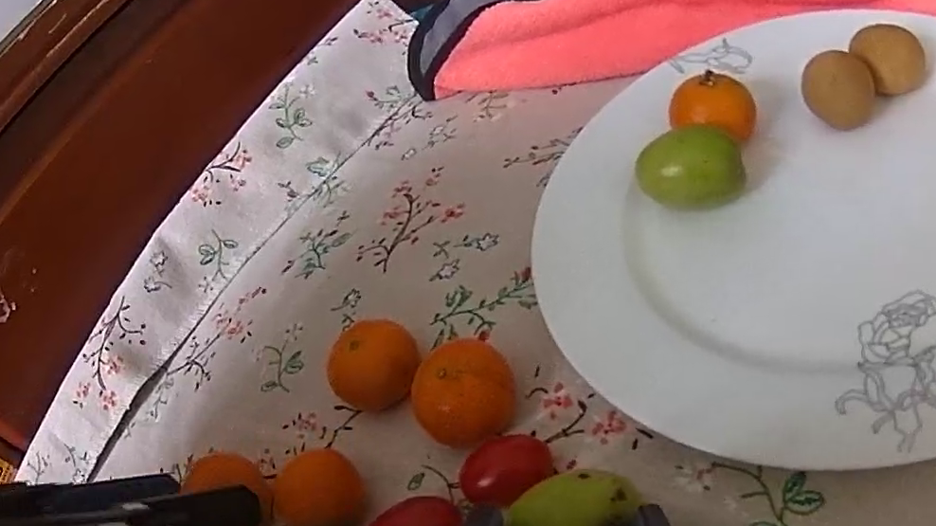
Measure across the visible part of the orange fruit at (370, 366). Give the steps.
Real span ≈ 3.2 cm
Opposite edges: (357, 407), (387, 320)
Apparent span = sqrt((387 - 357)^2 + (407 - 320)^2) = 92 px
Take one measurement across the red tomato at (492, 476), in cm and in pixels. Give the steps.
Real span ≈ 2.6 cm
Opposite edges: (466, 496), (542, 441)
Apparent span = sqrt((542 - 466)^2 + (496 - 441)^2) = 94 px
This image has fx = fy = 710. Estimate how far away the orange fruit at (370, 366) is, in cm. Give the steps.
Distance from the camera = focal length * real span / apparent span = 710 * 3.2 / 92 = 24.7 cm
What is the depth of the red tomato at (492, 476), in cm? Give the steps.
Distance from the camera = focal length * real span / apparent span = 710 * 2.6 / 94 = 19.6 cm
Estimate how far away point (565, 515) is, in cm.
13.9
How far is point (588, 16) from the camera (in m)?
0.304
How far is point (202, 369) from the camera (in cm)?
31.0
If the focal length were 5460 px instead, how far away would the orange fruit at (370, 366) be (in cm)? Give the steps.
Distance from the camera = focal length * real span / apparent span = 5460 * 3.2 / 92 = 189.9 cm
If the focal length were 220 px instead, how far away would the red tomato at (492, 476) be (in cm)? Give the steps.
Distance from the camera = focal length * real span / apparent span = 220 * 2.6 / 94 = 6.1 cm
